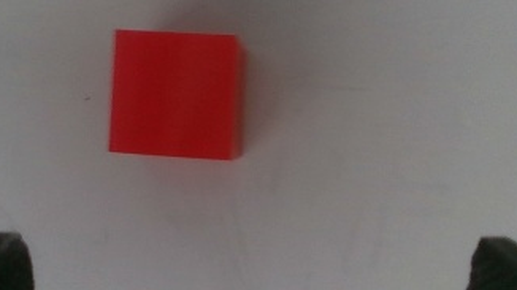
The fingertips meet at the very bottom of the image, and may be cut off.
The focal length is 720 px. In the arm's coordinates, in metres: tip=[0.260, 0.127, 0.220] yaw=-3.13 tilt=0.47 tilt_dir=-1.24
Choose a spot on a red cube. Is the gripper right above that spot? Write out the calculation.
Red cube: pixel (175, 97)
Spot straight below the gripper: (295, 207)
Gap right in the image ≈ -0.046 m
Gap up in the image ≈ 0.045 m
Image right, in the arm's axes = (cos(yaw), sin(yaw)) = (cos(-3.13), sin(-3.13)) = (-1.000, -0.012)
Image up, in the arm's axes = (-sin(yaw), cos(yaw)) = (0.012, -1.000)
Move = gap right × image right + gap up × image up = -0.046 × (-1.000, -0.012) + 0.045 × (0.012, -1.000) = (0.047, -0.044) m
Target = tip + move = (0.260, 0.127) + (0.047, -0.044) = (0.307, 0.083) m
Length of the move = √(0.047² + (-0.044)²) = 0.064 m
Lined up (within 0.02 m)? 0.064 ≥ 0.02, so no
